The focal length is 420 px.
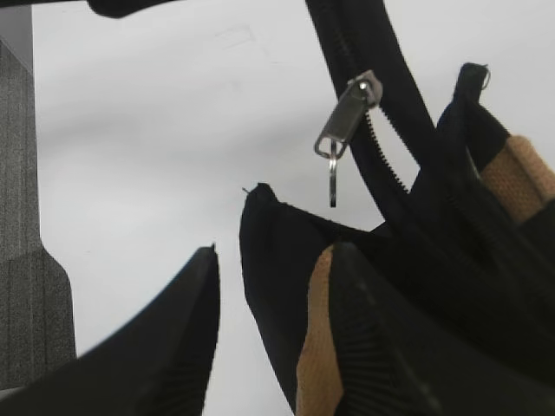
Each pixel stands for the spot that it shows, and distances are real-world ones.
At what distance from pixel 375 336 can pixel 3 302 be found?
1.38m

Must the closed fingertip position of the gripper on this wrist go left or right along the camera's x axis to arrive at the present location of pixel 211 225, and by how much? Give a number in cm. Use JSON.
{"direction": "left", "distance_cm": 5.7}

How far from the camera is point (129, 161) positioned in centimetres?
41.0

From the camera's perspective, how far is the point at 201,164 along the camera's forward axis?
0.39 metres

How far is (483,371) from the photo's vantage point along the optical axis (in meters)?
0.07

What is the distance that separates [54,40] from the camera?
52.2 cm

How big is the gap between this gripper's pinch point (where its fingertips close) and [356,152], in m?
0.05

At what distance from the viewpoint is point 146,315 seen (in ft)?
0.27

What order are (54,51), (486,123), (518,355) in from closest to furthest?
(518,355)
(486,123)
(54,51)

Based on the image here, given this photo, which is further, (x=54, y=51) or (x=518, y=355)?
(x=54, y=51)

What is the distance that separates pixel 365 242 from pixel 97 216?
307mm

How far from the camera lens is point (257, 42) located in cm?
45.4

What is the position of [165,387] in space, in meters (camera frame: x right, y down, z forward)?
(-0.017, 0.029, 0.064)

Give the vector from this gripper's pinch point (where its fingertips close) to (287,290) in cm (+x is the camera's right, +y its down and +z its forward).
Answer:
(0.5, 1.6, 5.6)

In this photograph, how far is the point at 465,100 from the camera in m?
0.16

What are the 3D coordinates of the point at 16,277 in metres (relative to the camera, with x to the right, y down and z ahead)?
(-0.742, 0.242, 1.213)

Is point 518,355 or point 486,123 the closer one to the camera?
point 518,355

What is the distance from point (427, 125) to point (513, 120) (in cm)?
25.6

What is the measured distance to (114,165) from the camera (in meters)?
0.41

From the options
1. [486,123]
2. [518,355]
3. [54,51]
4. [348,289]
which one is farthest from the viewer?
[54,51]

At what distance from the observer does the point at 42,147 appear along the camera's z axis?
1.444ft

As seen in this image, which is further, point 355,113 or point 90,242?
point 90,242

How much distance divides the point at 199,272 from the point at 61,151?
39.5 cm

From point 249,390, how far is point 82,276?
0.562 feet

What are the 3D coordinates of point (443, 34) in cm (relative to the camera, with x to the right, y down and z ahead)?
(15.7, -15.2, 41.1)

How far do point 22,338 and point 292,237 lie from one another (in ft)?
4.04

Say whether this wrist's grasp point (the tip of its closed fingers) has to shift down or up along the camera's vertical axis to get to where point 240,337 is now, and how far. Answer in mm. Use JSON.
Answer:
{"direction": "down", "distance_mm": 81}
